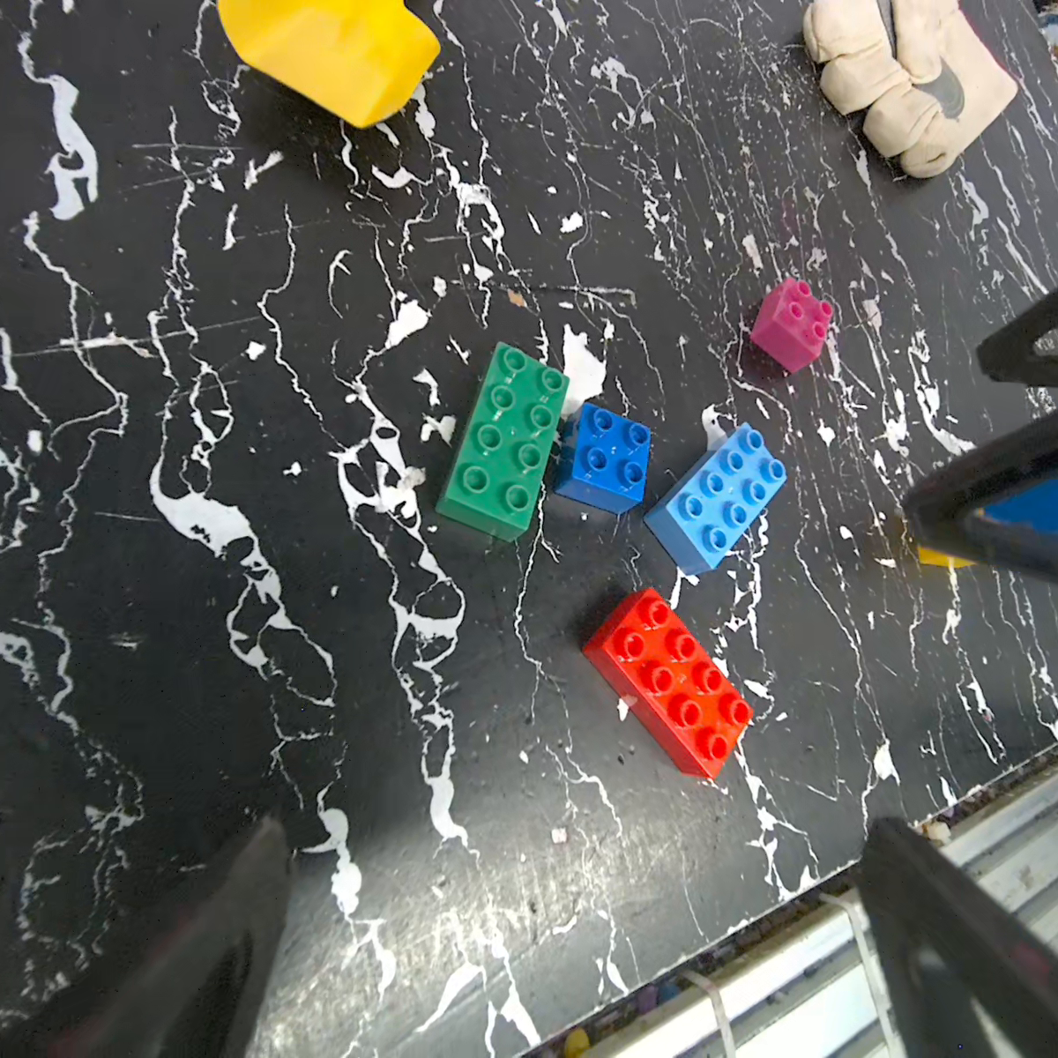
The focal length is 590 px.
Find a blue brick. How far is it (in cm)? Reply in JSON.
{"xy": [706, 512], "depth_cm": 24.4}
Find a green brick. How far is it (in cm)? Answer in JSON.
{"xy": [488, 497], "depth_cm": 20.7}
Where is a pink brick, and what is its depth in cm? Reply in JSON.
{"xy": [788, 332], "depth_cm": 29.2}
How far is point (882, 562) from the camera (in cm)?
31.1
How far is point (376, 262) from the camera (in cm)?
23.2
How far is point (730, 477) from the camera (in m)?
0.255
